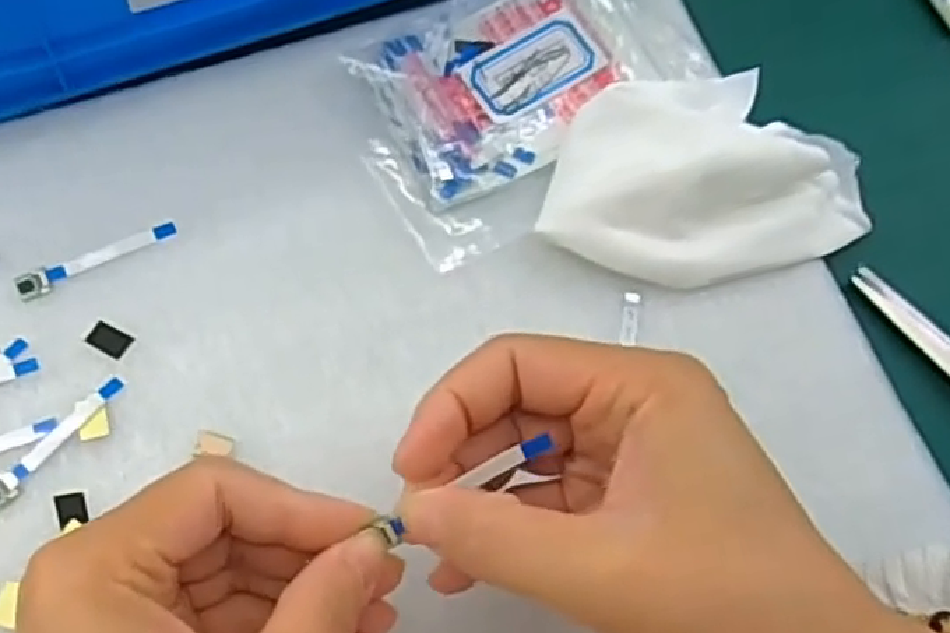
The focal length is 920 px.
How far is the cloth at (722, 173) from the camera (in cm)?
32.6
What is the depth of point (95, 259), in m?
0.33
